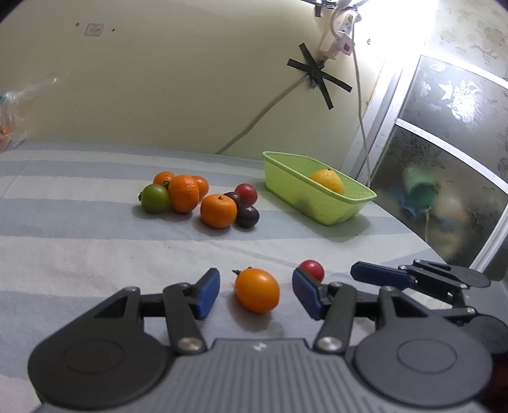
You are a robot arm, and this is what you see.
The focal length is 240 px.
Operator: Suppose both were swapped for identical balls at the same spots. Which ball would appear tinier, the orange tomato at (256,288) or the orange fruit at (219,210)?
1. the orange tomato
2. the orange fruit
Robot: 2
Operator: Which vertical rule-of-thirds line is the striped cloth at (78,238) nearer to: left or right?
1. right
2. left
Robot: 2
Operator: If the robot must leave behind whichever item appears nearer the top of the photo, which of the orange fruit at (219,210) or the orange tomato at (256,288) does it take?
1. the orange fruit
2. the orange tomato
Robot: 2
